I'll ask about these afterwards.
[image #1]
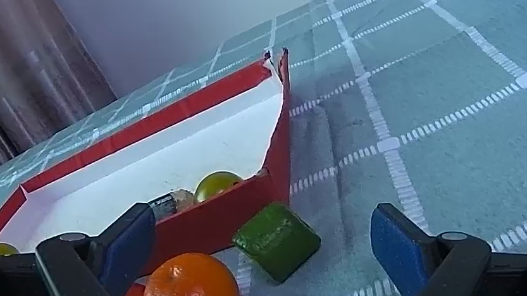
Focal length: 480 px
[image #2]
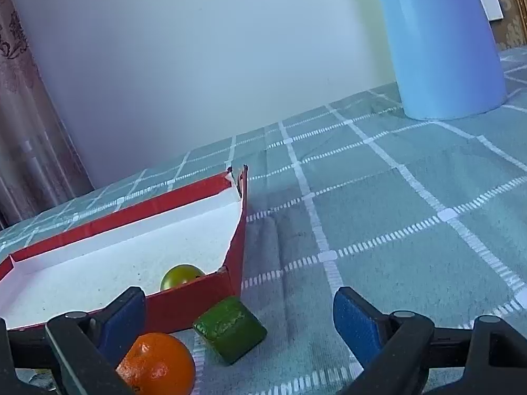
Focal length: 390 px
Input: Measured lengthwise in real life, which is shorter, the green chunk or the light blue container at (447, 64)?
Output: green chunk
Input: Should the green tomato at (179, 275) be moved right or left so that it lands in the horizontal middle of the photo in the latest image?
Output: right
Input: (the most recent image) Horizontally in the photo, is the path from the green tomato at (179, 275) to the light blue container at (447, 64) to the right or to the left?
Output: right
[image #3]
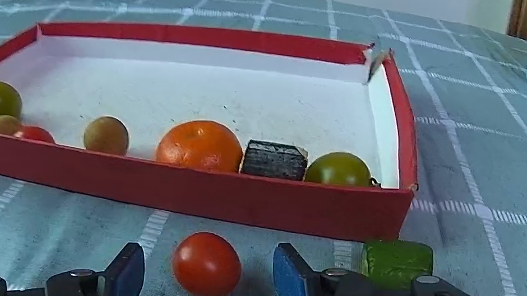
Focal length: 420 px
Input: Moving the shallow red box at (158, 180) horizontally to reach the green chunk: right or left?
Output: right
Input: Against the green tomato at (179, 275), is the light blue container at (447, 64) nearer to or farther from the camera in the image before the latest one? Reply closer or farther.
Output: farther
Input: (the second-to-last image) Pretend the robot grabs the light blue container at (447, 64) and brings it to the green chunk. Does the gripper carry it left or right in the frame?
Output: left
